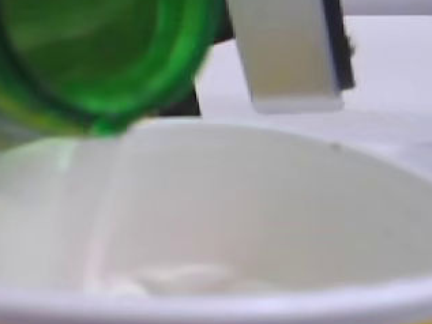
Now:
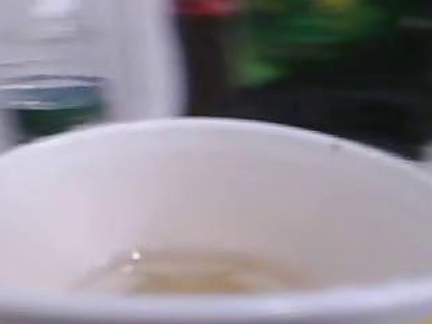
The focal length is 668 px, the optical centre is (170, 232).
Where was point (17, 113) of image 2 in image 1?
out of view
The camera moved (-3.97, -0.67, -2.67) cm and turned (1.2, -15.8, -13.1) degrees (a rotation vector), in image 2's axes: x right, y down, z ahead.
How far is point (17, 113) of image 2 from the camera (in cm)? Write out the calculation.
Same point in image 1: out of view, so can't triangulate
Estimated depth: about 35.9 cm
